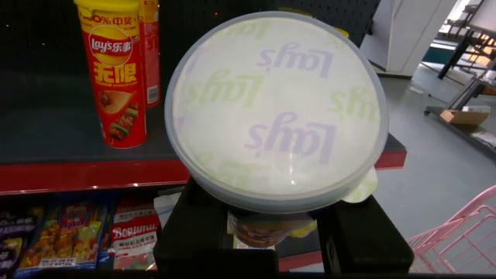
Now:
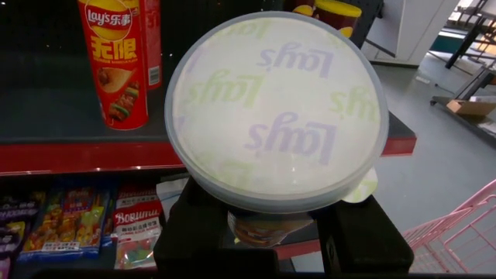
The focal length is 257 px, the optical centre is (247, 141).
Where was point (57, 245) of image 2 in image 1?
[54, 261]
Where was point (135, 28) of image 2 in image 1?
[135, 54]
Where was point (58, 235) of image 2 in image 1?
[55, 251]
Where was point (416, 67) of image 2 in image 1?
[409, 77]
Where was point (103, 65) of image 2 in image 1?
[104, 88]
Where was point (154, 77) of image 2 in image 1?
[153, 95]
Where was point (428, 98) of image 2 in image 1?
[422, 108]
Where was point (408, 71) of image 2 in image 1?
[402, 82]
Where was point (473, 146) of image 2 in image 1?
[468, 155]
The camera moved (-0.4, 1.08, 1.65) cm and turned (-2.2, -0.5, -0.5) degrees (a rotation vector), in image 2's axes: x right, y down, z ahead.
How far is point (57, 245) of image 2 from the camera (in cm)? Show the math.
In image 1: (54, 261)
Lens distortion: small
With the camera's turn undone = (54, 261) rotated by (2.2, 0.5, 0.5) degrees = (60, 247)
Shift in x = 60 - 57 = 3 px, too small to triangulate
Depth ≈ 61.8 cm
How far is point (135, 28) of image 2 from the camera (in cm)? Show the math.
In image 1: (135, 54)
Lens distortion: small
With the camera's turn undone = (135, 54) rotated by (2.2, 0.5, 0.5) degrees = (137, 42)
Shift in y = 42 - 28 = 14 px
Pixels from centre = 42 - 141 = -99 px
Depth = (focal length · move down - pixels from centre · move ahead) / shift = (257 · 1.08 - (-99) · 1.65) / 14 = (277.56 - (-163.35)) / 14 = 440.91 / 14 = 31.5 cm
